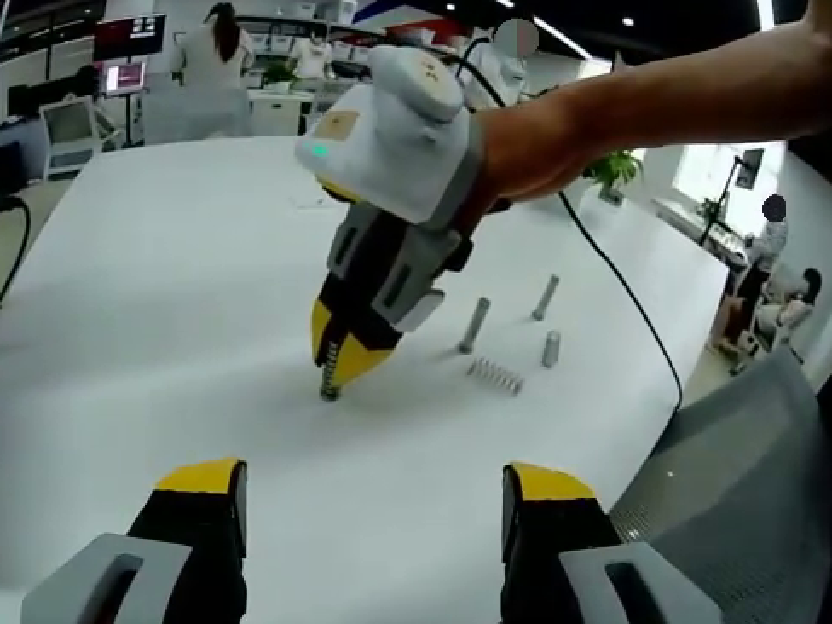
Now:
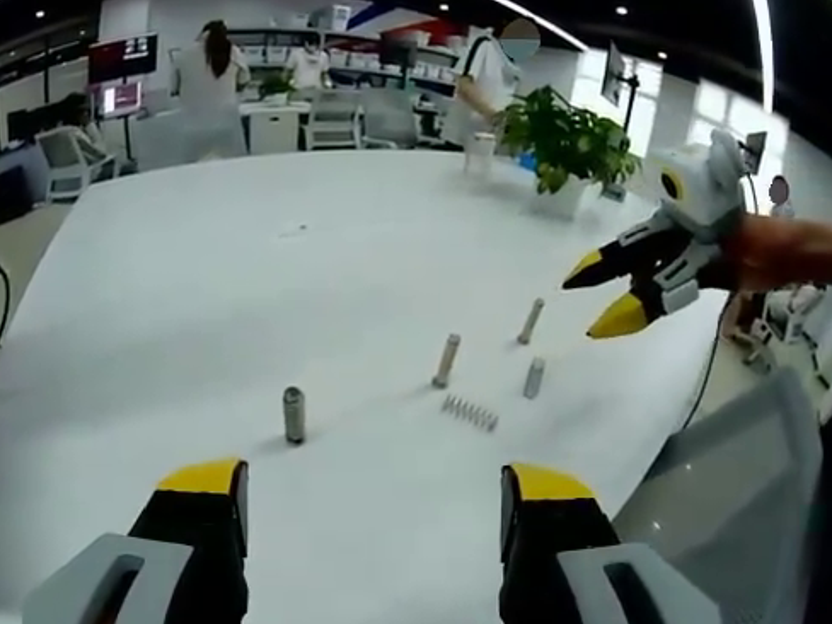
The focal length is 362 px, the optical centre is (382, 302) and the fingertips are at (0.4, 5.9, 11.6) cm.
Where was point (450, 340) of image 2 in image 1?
[481, 303]
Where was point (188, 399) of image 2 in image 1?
[203, 356]
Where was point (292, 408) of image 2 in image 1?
[331, 357]
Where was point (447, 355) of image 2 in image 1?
[476, 319]
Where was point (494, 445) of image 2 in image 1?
[517, 408]
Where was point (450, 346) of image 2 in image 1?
[481, 310]
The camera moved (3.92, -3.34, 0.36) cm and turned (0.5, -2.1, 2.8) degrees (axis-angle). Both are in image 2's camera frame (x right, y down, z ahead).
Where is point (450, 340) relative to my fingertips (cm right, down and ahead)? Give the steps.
Same point in image 1: (481, 303)
Lens distortion: small
Without the rotation = (481, 303) rotated by (-0.5, 2.1, -2.8) degrees = (495, 301)
Disparity in x = 495 − 450 = 45 px
Pixels from centre = 495 − 382 = 113 px
Depth = (focal length × move right − pixels from centre × move ahead) ÷ disparity = (362 × 3.92 − 113 × 0.36) ÷ 45 = (1419.04 − 40.68) ÷ 45 = 1378.36 ÷ 45 = 30.6 cm
Right of the camera = (x − centre x) × depth ÷ focal length = (450 − 382) × 30.6 ÷ 362 = 5.7 cm
Down from the camera = (y − centre y) × depth ÷ focal length = (340 − 302) × 30.6 ÷ 362 = 3.2 cm
From the fingertips = (right, down, depth) − fingertips = (5.7, 3.2, 30.6) − (0.4, 5.9, 11.6) = (5.3, -2.7, 19.0) cm
Between the fingers? no
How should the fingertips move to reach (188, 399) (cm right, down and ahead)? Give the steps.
Same point in image 1: (203, 356)
Lens distortion: too large to triangulate
Estimated depth ≈ 28.2 cm
Right of the camera ≈ -17.3 cm
Down from the camera ≈ 8.7 cm
From the fingertips = (right, down, depth) − fingertips = (-17.3, 8.7, 28.2) − (0.4, 5.9, 11.6) = (-17.7, 2.8, 16.6) cm
Between the fingers? no
